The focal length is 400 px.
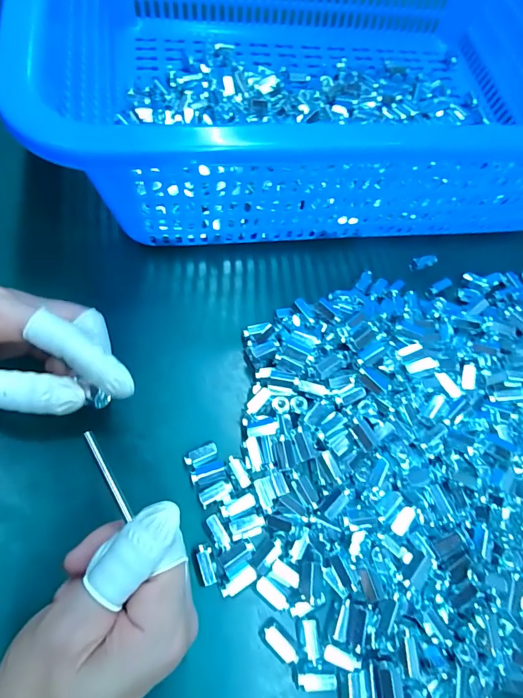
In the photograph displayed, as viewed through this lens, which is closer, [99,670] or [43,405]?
[99,670]

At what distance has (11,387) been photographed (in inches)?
7.82

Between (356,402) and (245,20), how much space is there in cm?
42.8

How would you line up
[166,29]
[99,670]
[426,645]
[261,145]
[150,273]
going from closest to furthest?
[99,670] → [261,145] → [426,645] → [150,273] → [166,29]

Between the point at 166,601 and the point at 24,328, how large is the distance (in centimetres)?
14.6

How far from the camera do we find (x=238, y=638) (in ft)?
0.749

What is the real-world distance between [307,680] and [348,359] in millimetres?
187

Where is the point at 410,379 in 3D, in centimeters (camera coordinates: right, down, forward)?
(10.3, 2.1, 27.5)

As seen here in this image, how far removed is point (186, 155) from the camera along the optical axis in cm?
19.8

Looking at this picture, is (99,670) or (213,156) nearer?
(99,670)

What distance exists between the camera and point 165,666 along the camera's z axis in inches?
6.45

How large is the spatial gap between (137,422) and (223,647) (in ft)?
0.461

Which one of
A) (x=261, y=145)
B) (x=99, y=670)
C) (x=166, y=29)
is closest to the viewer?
(x=99, y=670)

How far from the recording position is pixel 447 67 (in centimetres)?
45.5

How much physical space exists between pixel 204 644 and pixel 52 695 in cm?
9.5

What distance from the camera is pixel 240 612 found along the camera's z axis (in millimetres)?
233

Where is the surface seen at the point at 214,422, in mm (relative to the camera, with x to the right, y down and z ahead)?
(-33, 50, 275)

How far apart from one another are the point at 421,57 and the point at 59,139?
0.458 m

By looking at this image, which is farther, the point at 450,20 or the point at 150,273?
the point at 450,20

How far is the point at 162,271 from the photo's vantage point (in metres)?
0.328

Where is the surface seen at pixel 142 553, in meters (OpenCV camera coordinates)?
(-0.051, 0.087, 0.171)

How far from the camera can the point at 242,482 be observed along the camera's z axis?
252 millimetres

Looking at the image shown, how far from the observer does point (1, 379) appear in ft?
0.652
